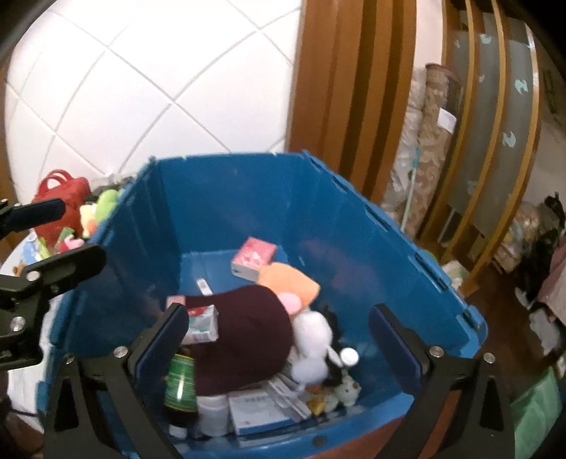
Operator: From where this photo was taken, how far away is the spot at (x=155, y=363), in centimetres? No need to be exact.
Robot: 7 cm
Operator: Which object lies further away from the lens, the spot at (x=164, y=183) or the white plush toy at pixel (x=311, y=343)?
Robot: The spot at (x=164, y=183)
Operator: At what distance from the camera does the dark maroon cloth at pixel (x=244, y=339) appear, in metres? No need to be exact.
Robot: 0.30 m
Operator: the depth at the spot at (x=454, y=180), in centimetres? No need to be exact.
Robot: 89 cm
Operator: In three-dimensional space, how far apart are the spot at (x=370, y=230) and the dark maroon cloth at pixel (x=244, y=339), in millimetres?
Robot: 248 mm
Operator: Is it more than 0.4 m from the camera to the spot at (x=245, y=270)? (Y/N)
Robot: Y
